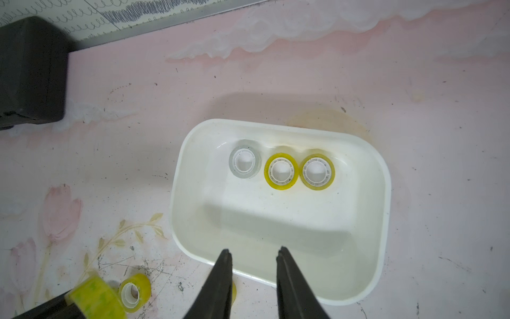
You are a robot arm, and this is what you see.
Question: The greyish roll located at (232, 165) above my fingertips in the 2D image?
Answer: Yes.

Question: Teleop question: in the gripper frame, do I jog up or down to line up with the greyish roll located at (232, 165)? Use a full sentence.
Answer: To aim directly at the greyish roll located at (232, 165), the end effector must shift, in its own frame, down.

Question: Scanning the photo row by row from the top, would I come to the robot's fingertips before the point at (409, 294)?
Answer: Yes.

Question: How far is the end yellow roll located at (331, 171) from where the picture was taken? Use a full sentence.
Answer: From the look of it, the end yellow roll located at (331, 171) is 24.4 centimeters from the camera.

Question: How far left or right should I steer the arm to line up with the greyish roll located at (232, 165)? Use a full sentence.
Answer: The lateral offset of the greyish roll located at (232, 165) from the gripper fingertips is 3.3 centimeters left.

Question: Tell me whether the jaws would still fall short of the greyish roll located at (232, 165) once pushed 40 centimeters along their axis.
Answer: No.

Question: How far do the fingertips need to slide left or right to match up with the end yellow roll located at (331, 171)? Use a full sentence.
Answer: The lateral move that lines the hand up with the end yellow roll located at (331, 171) is 10.6 centimeters right.

